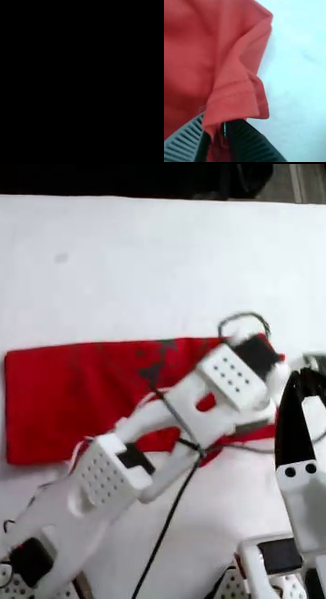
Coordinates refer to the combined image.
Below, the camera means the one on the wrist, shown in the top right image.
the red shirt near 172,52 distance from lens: 4.9 inches
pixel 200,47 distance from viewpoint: 5.0 inches
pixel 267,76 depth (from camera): 5.7 inches
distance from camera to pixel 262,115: 5.4 inches
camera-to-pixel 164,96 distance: 5.1 inches
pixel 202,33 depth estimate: 4.9 inches
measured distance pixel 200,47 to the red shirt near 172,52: 0.8 inches
